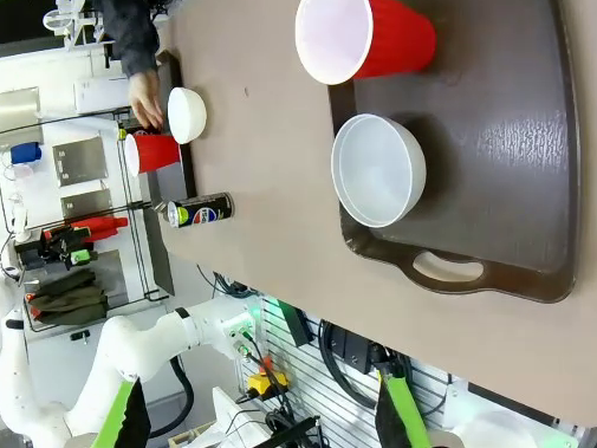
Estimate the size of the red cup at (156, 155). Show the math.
Physical size ≈ 12.4 cm
Edges: (125, 155), (179, 155)
Size in pixels = 179 - 125 = 54 px
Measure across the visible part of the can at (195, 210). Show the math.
Physical size ≈ 12.5 cm
Edges: (168, 215), (232, 204)
Size in pixels = √((232 - 168)² + (215 - 204)²) = 65 px
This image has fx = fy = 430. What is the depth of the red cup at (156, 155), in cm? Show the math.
Distance from the camera = focal length · physical size / size in pixels = 430 · 12.4 / 54 = 98.7 cm
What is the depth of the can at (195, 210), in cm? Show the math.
Distance from the camera = focal length · physical size / size in pixels = 430 · 12.5 / 65 = 82.7 cm
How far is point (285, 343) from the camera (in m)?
1.058
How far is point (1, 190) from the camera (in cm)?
362.6
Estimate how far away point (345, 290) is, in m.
0.577
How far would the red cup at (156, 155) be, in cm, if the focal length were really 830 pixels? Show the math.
Distance from the camera = focal length · physical size / size in pixels = 830 · 12.4 / 54 = 190.6 cm
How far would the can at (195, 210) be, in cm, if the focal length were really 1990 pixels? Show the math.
Distance from the camera = focal length · physical size / size in pixels = 1990 · 12.5 / 65 = 382.7 cm
